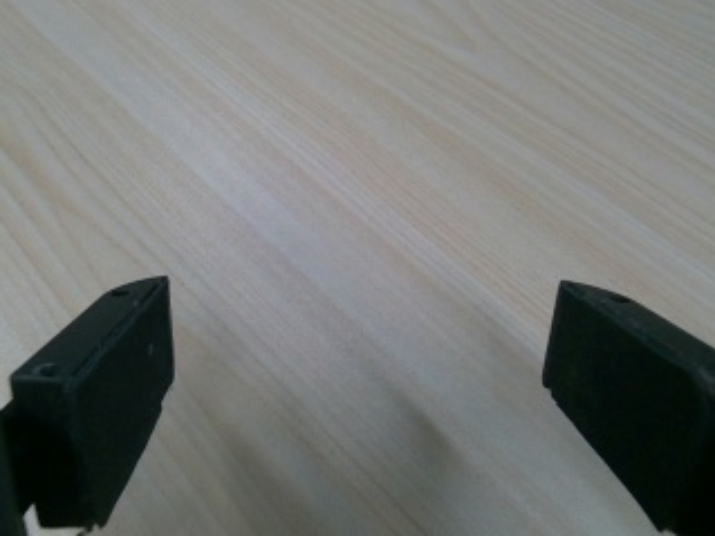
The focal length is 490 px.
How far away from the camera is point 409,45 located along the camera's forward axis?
0.670 ft

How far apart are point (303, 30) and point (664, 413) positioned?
183 mm

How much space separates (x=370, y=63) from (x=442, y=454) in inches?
5.76

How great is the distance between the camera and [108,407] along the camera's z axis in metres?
0.067

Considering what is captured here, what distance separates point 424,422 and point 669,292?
3.76 inches

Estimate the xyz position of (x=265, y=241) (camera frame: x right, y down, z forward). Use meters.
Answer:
(-0.028, -0.008, 0.147)

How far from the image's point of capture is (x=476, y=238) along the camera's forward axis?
0.533 feet

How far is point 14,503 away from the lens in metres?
0.045

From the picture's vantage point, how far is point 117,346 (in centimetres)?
7.0

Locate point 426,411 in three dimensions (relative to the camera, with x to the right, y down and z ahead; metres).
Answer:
(0.018, 0.038, 0.132)

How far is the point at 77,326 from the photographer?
71 millimetres

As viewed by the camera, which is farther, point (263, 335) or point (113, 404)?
point (263, 335)

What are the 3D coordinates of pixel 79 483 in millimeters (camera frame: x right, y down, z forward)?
(-37, 29, 62)

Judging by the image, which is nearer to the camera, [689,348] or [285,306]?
[689,348]

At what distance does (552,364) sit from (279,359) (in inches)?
2.65

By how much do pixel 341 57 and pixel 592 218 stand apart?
111 mm

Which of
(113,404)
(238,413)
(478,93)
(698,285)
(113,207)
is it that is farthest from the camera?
(478,93)

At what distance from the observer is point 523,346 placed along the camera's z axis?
5.76 inches

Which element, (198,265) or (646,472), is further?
(198,265)

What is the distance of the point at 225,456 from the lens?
4.60 inches

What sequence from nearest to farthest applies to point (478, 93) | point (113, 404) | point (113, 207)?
point (113, 404) < point (113, 207) < point (478, 93)

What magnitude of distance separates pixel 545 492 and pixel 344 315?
6.8 cm

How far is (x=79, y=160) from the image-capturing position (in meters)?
0.148
